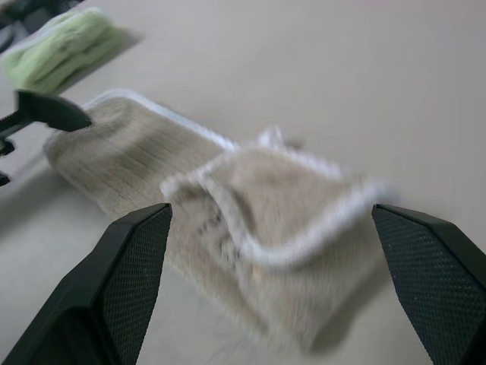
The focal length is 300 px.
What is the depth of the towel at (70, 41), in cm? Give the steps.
Actual size ≈ 15.8 cm
Edge pixels: (14, 82), (107, 16)
Apparent size = √((107 - 14)² + (82 - 16)²) = 114 px
Depth = focal length × actual size / apparent size = 300 × 15.8 / 114 = 41.6 cm
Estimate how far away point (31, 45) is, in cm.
43.7
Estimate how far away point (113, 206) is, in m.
0.241
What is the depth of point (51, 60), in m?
0.409
